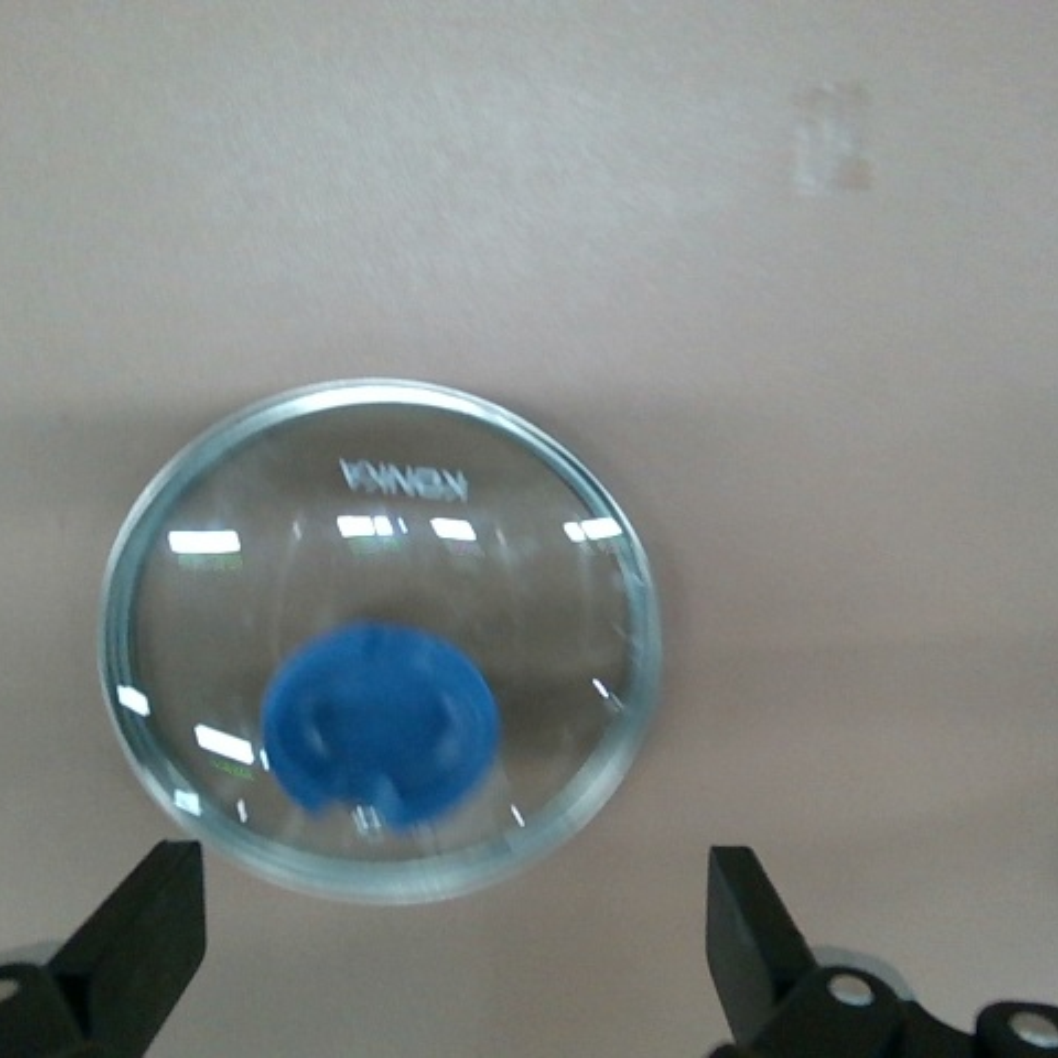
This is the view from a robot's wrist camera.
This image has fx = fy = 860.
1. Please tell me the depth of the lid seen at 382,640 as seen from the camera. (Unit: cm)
approximately 21.6 centimeters
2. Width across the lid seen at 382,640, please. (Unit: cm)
approximately 17.2 centimeters
